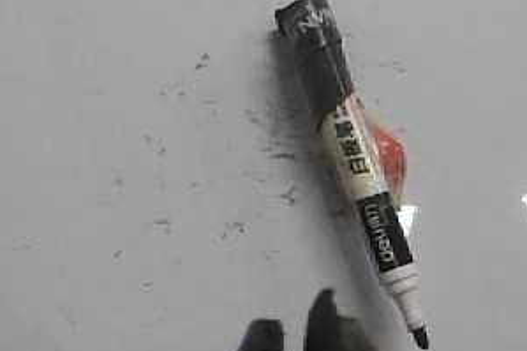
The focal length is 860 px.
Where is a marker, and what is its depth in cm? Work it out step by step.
Position in the image: (305, 23)
Edge pixels: (298, 0), (428, 343)
Span in the image = sqrt((428 - 298)^2 + (343 - 0)^2) = 367 px
Actual span: about 13.8 cm
Distance from the camera = focal length * actual span / span in the image = 860 * 13.8 / 367 = 32.3 cm
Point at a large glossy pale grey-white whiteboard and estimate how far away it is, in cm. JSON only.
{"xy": [36, 182], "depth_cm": 34.3}
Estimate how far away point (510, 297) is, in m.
0.340
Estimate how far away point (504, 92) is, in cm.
34.9
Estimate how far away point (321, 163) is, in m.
0.345
